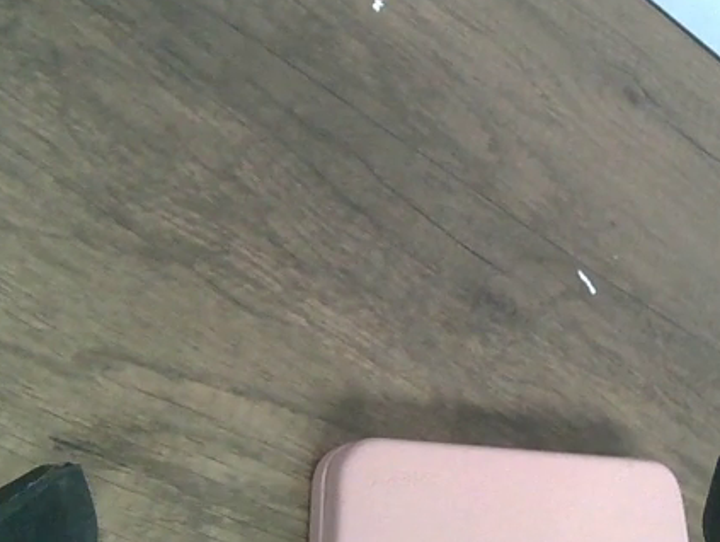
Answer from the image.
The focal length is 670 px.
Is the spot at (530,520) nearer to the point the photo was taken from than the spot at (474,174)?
Yes

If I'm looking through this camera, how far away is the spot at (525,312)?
32 cm

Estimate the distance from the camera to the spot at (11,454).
22 cm

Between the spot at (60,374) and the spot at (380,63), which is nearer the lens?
The spot at (60,374)

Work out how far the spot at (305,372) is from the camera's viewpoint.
27 cm

